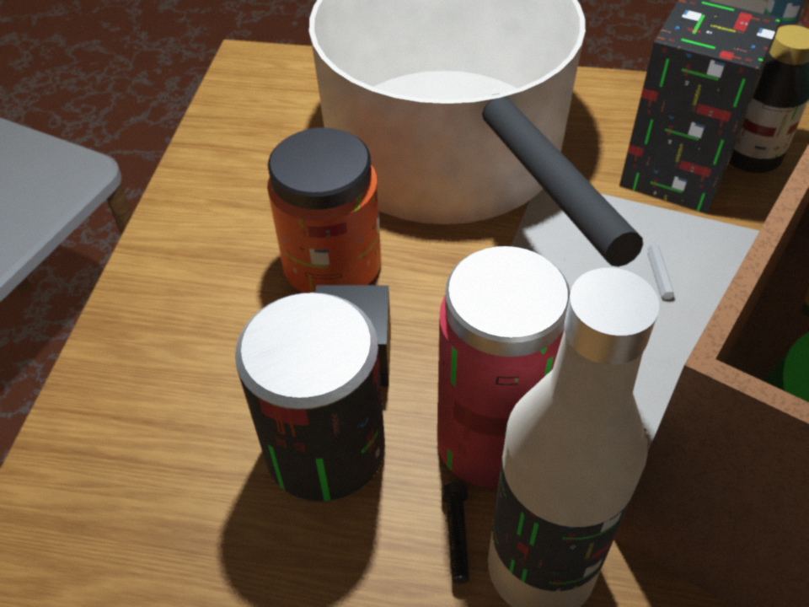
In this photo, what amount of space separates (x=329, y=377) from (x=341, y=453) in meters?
0.057

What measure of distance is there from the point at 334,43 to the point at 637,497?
0.428 metres

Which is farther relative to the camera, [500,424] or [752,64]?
[752,64]

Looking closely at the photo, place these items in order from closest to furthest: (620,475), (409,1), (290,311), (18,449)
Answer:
(620,475), (290,311), (18,449), (409,1)

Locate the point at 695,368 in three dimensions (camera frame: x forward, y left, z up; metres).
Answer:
(0.339, -0.119, -0.027)

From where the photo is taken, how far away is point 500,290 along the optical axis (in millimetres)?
398

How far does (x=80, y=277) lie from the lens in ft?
5.543

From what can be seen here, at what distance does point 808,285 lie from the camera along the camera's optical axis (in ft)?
1.914

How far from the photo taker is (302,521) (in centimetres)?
48.2

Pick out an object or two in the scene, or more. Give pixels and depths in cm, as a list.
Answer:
- bottle (775,104): 61.3 cm
- can (314,394): 40.7 cm

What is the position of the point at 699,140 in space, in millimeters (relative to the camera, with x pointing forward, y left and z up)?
(592, -211, 116)

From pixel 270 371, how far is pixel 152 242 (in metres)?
0.258

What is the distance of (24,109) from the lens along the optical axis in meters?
2.048

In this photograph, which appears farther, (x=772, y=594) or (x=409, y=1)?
(x=409, y=1)

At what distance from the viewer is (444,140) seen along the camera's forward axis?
567 millimetres

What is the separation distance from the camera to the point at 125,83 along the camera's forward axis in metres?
2.108

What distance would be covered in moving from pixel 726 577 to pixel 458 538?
141mm

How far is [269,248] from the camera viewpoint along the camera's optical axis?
62.1cm
